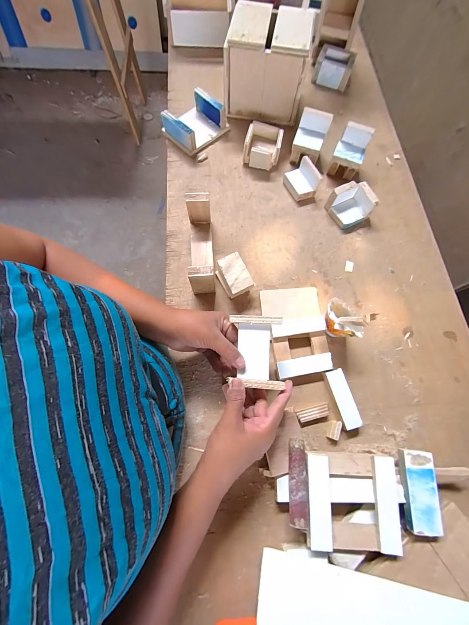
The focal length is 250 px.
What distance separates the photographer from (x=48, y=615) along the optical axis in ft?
0.47

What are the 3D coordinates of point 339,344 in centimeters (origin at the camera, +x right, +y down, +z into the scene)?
(17.8, 5.4, 43.1)

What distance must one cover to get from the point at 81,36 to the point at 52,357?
242.0cm

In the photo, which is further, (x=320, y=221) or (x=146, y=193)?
(x=146, y=193)

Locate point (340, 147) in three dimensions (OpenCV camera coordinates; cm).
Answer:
(21.5, -33.5, 51.5)

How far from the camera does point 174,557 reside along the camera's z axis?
0.840ft

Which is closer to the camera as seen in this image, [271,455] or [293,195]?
[271,455]

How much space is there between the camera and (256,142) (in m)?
0.54

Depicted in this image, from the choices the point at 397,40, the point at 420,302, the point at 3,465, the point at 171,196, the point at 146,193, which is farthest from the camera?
the point at 146,193

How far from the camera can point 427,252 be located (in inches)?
19.27

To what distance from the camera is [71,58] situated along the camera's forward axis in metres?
1.62

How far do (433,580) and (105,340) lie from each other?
1.561ft

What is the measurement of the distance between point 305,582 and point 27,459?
1.185 feet

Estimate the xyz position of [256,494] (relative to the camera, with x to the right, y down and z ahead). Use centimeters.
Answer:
(3.2, 26.0, 36.3)

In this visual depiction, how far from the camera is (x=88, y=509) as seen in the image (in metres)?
0.17

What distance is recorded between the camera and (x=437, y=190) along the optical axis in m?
0.66

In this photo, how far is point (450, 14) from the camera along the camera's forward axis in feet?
2.06

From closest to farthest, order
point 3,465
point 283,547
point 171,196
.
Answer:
point 3,465 < point 283,547 < point 171,196

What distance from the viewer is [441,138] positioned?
64.7 cm

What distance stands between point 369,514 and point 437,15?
3.782ft

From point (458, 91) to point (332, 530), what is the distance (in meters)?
0.94

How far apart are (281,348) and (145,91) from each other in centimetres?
217.3
